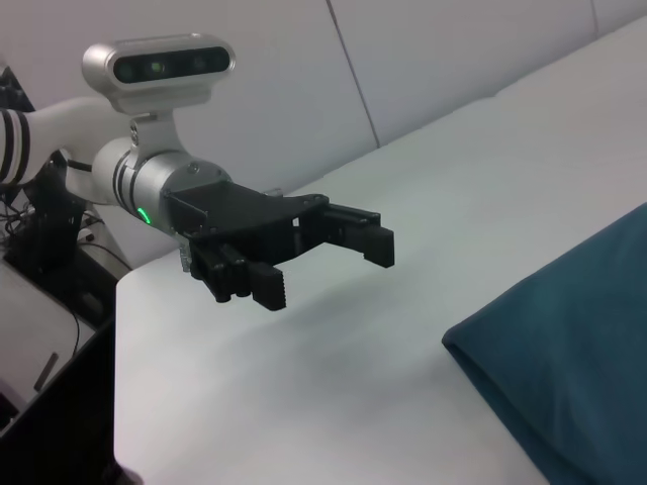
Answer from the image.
### distance from the surface at [158, 177] to the surface at [449, 104] (cm)? Format: JSON
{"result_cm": 59.2}

### what is distance of the surface at [520, 164] to the camera
Use cm. Format: JSON
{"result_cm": 65.0}

### What's the distance from my viewpoint to the surface at [449, 104] (cm)? Format: JSON
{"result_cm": 92.2}

### quick check: the surface at [522, 106] or the surface at [171, 425] closer to cam? Format: JSON
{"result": "surface at [171, 425]"}

### At what distance from the camera does the surface at [308, 220] appear (cm)? Format: JSON
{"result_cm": 39.5}

### what depth is the surface at [158, 177] at
Use cm. Format: JSON
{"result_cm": 44.0}

